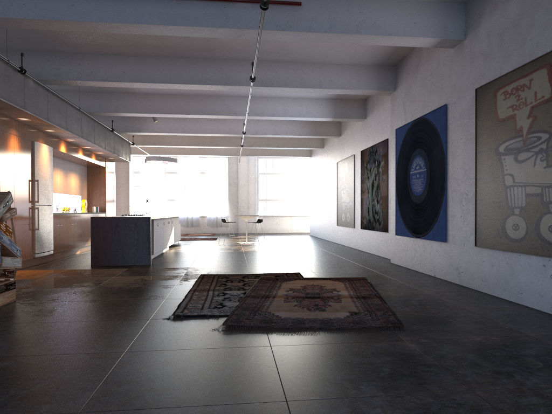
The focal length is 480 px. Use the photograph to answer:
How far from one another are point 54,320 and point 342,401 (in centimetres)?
330

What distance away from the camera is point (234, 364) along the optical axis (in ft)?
10.9

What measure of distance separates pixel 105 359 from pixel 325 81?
7268mm

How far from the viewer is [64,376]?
10.1 feet

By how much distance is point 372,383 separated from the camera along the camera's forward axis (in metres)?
2.95

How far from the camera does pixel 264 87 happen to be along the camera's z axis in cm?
922

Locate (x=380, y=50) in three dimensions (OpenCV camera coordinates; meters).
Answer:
(1.53, -3.02, 8.65)

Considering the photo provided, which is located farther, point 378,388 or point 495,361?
point 495,361

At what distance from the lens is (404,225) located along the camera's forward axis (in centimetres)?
908

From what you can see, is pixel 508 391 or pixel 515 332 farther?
pixel 515 332

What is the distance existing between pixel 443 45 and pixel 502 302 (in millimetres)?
3760

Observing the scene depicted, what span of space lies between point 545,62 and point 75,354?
519cm

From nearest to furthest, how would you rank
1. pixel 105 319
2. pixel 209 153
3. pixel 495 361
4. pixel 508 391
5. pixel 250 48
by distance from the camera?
pixel 508 391, pixel 495 361, pixel 105 319, pixel 250 48, pixel 209 153

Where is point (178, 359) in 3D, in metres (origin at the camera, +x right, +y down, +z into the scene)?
(-0.84, 1.02, 3.42)

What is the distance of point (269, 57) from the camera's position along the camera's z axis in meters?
9.03

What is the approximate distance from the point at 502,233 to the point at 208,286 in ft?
12.7

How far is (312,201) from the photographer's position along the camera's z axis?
2082 centimetres

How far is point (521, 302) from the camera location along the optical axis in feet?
17.8

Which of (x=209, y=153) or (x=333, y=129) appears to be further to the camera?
(x=209, y=153)

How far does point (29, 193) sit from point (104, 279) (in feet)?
9.93

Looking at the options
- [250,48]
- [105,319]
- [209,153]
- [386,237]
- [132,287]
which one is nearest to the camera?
[105,319]

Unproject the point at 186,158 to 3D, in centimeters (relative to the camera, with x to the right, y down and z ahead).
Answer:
(-529, -283, 2303)

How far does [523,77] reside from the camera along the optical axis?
5.34 meters
